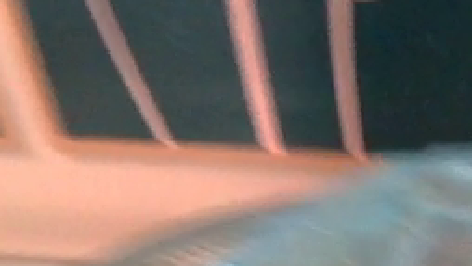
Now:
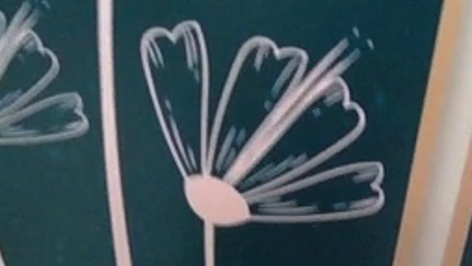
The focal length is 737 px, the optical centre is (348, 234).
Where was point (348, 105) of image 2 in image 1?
out of view
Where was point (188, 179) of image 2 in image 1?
out of view
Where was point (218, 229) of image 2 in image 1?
[353, 0]
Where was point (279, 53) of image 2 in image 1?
out of view
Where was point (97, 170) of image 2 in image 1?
out of view
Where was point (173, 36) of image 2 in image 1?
out of view
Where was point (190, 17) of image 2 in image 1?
out of view
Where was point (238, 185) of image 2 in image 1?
out of view
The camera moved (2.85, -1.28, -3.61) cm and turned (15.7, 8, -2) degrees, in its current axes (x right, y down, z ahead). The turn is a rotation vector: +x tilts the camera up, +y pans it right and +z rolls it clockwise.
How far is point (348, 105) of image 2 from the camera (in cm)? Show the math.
Same point in image 1: out of view, so can't triangulate
Depth ≈ 41.8 cm
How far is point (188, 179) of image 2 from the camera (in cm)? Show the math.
Same point in image 1: out of view, so can't triangulate
Depth ≈ 44.2 cm
